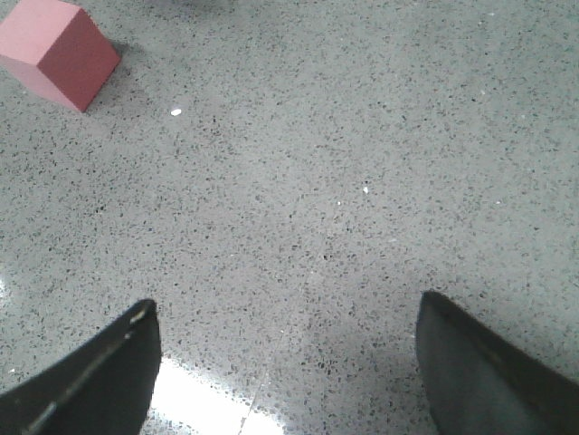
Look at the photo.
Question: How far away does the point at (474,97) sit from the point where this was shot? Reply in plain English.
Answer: Its depth is about 12.7 inches.

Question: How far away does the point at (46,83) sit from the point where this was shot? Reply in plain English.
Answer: Its depth is about 13.8 inches.

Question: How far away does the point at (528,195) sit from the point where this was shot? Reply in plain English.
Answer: Its depth is about 11.3 inches.

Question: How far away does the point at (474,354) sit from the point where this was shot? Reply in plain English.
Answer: Its depth is about 3.4 inches.

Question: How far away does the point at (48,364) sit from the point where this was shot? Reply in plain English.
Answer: Its depth is about 11.7 inches.

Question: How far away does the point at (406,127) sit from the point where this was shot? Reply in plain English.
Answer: Its depth is about 12.7 inches.

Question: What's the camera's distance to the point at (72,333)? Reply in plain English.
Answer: Close to 11.9 inches.

